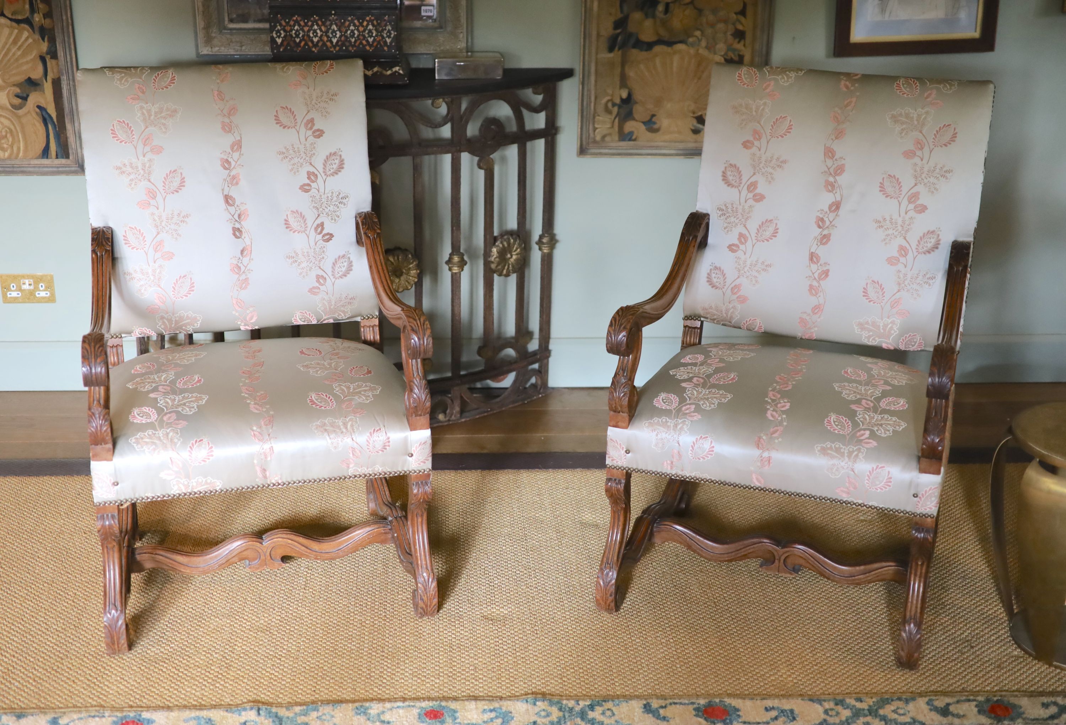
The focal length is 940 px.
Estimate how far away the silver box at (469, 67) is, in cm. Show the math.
Edges: (434, 66), (503, 65)
True size: about 18.1 cm
Size in the image = sqrt((503 - 434)^2 + (66 - 65)^2) = 69 px
Distance from the camera = focal length * true size / size in the image = 940 * 18.1 / 69 = 246.6 cm
